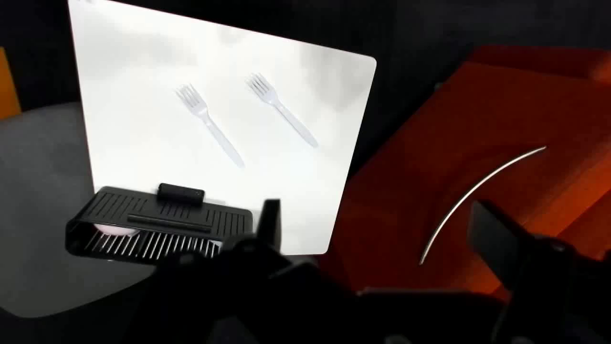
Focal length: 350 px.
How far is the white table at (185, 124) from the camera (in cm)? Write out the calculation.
Physical size: about 44.4 cm
Edges: (82, 102), (351, 160)
Size in the image = sqrt((351 - 82)^2 + (160 - 102)^2) = 275 px
Depth = focal length * physical size / size in the image = 350 * 44.4 / 275 = 56.5 cm
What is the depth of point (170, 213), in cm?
55.8
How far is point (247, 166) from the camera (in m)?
0.616
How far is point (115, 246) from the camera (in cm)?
53.1
